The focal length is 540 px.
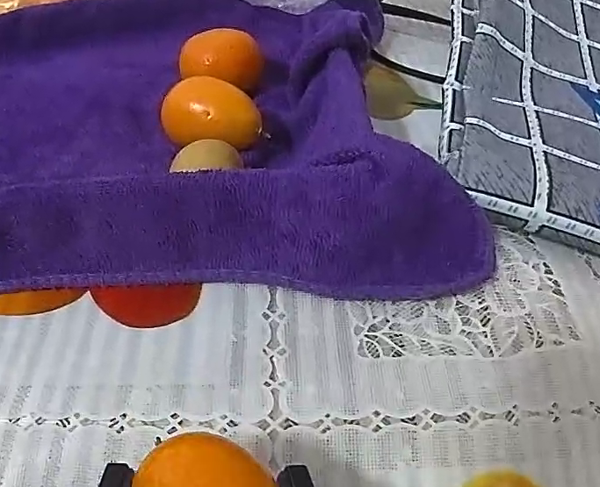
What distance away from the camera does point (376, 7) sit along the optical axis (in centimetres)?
30.6

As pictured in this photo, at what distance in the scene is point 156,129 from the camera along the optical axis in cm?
22.9

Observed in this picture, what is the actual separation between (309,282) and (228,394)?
0.138 ft

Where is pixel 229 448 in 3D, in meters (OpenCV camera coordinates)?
(-0.014, 0.042, 0.104)

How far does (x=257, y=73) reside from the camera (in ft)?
0.805

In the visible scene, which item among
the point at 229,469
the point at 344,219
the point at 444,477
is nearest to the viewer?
the point at 229,469

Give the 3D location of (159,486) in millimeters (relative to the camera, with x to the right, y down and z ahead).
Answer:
(-27, 47, 94)

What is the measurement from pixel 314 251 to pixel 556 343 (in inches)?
3.29

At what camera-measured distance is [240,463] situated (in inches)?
3.96

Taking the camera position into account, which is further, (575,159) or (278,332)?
(575,159)

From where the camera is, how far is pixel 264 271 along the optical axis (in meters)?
0.164

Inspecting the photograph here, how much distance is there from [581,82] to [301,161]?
0.175 m

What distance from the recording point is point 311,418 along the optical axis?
0.137 metres

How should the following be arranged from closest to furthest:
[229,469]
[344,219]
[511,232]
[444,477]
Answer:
[229,469], [444,477], [344,219], [511,232]

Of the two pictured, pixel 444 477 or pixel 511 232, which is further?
pixel 511 232

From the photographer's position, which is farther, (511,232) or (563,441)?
(511,232)

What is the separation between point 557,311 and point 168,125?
6.26 inches

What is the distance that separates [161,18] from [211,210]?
202 millimetres

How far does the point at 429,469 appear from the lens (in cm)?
12.8

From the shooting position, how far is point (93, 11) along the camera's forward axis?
297 mm

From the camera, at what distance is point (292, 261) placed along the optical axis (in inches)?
6.29

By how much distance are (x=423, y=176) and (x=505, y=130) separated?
0.250ft

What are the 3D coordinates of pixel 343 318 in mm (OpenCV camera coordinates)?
(13, 23, 163)
